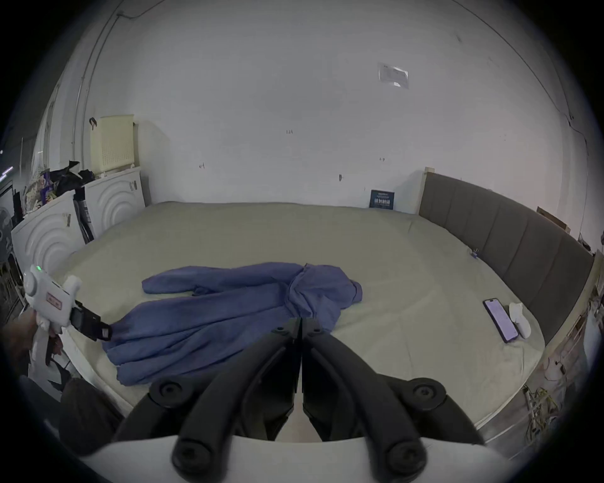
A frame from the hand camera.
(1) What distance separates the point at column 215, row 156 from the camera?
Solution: 1053mm
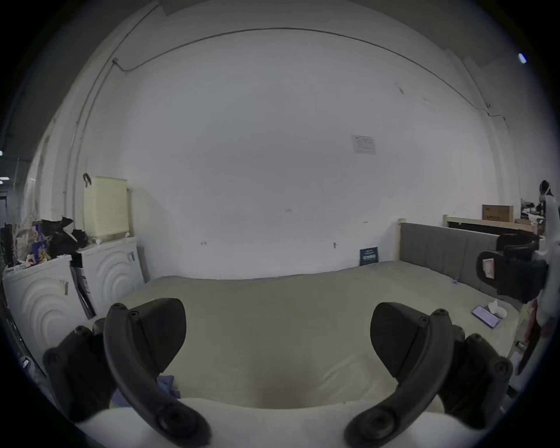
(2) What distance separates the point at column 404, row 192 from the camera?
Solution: 1185mm
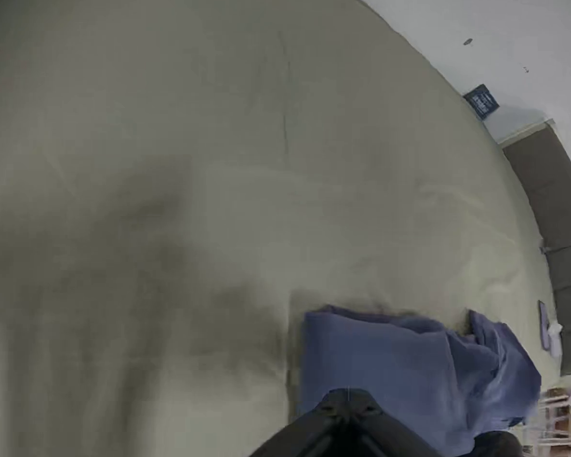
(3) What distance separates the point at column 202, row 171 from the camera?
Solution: 177mm
